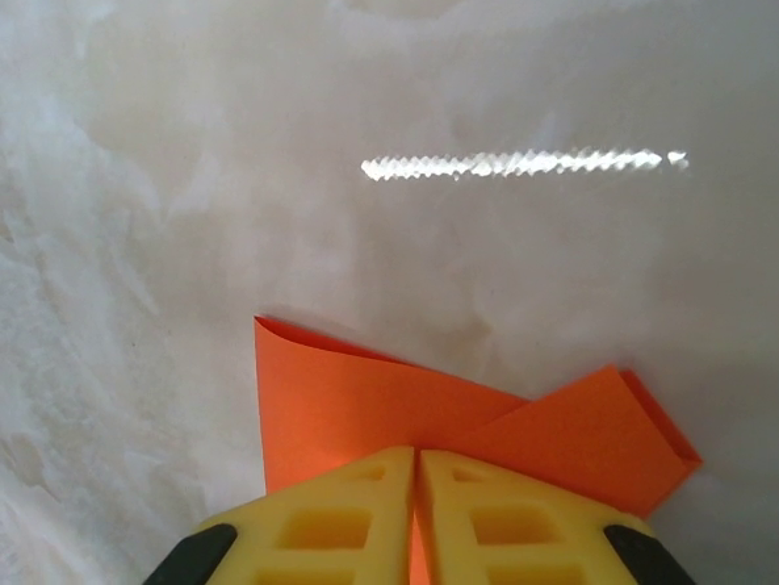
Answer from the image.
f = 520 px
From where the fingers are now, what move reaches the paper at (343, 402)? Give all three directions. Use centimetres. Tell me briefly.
Travel 1.4cm to the left, 1.3cm up and 0.3cm forward.

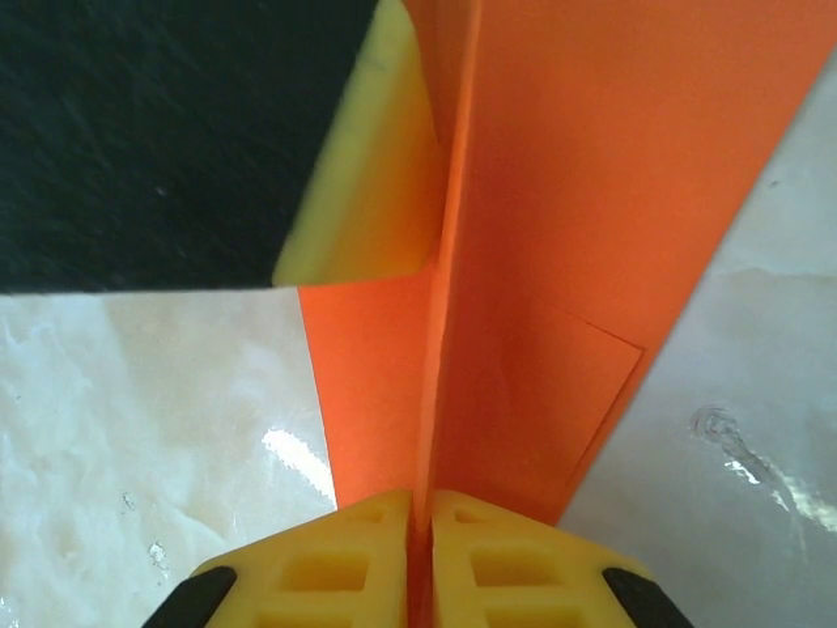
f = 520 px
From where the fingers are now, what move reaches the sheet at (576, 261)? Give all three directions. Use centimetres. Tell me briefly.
Travel 2.8cm to the right, 4.1cm up and 2.0cm forward.

